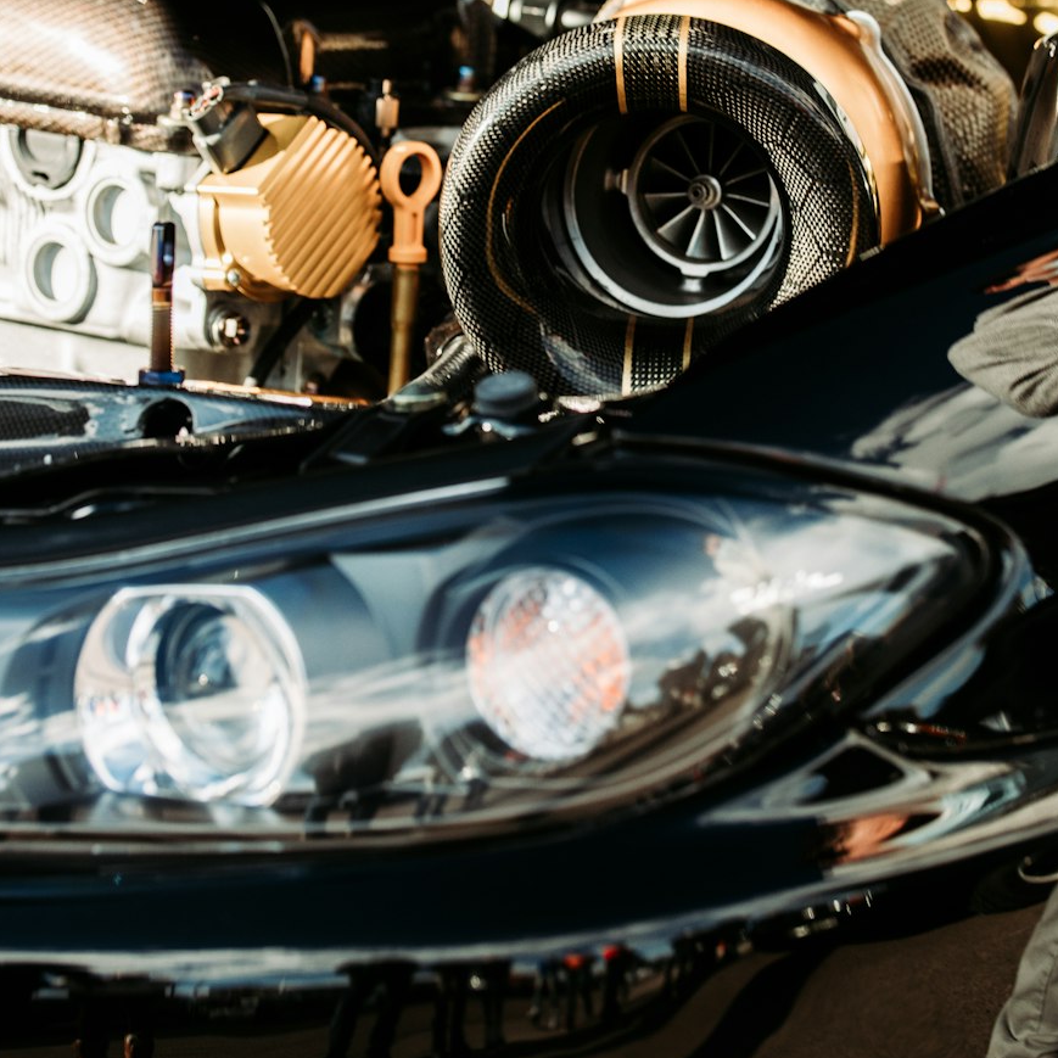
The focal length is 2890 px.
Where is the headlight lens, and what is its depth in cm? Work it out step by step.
Pixel: (191, 695)
Edges: (79, 659), (302, 731)
Size in the image = √((302 - 79)² + (731 - 659)²) = 234 px
Physical size ≈ 9.0 cm
Distance from the camera = focal length · physical size / size in the image = 2890 · 9.0 / 234 = 111.2 cm
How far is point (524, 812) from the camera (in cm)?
108.1
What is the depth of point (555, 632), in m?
1.10
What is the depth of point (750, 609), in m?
1.09
